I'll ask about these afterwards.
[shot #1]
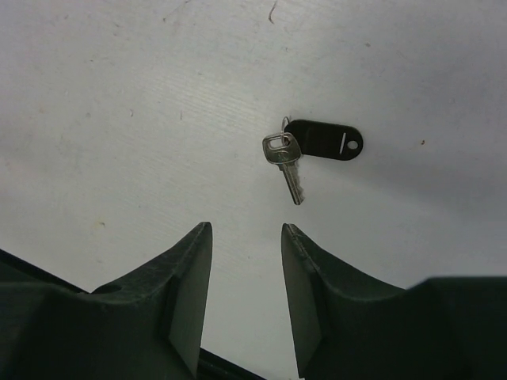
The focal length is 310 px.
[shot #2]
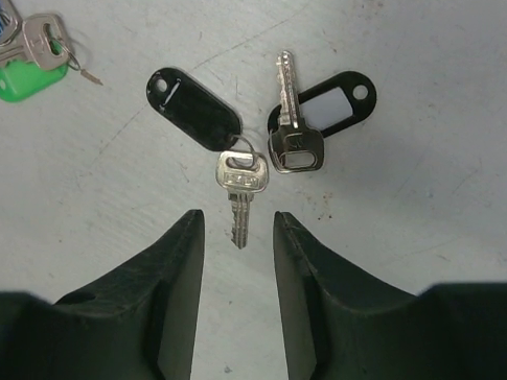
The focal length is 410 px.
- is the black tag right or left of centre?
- Right.
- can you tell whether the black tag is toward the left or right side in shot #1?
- Right.
